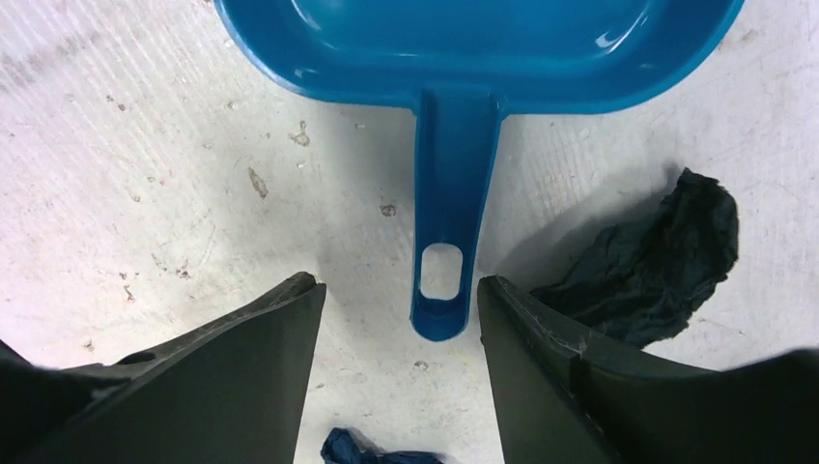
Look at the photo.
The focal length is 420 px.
Operator: Would you say the blue dustpan is less than 93 mm from the gripper's fingertips? Yes or no?
Robot: Yes
Operator: Current distance from fingertips to the dark scrap?
Robot: Approximately 87 mm
